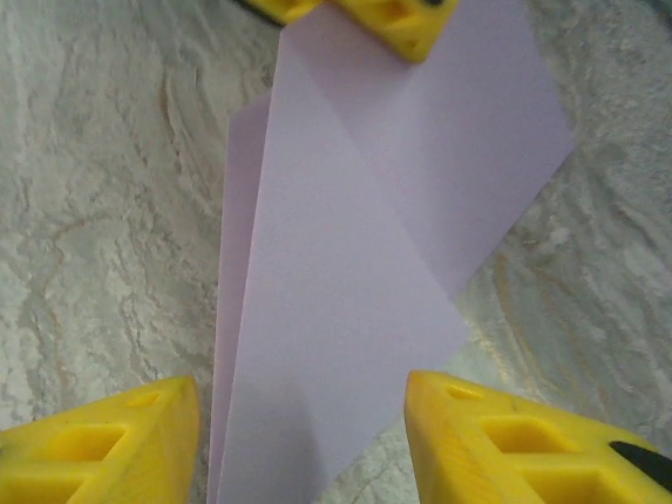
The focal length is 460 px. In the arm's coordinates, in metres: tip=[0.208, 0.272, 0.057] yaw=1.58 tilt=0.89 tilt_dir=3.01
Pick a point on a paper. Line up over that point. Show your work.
Paper: pixel (347, 319)
Where the gripper would land: (288, 403)
Gap right in the picture ≈ 0.016 m
Gap up in the picture ≈ 0.021 m
Picture right, in the arm's axes = (cos(yaw), sin(yaw)) = (cos(1.58), sin(1.58)) = (-0.009, 1.000)
Picture up, in the arm's axes = (-sin(yaw), cos(yaw)) = (-1.000, -0.009)
Move = gap right × picture right + gap up × picture up = 0.016 × (-0.009, 1.000) + 0.021 × (-1.000, -0.009) = (-0.021, 0.016) m
Target = tip + move = (0.208, 0.272) + (-0.021, 0.016) = (0.187, 0.288) m
Length of the move = √((-0.021)² + 0.016²) = 0.026 m
Already lined up (within 0.02 m)? 0.026 ≥ 0.02, so no
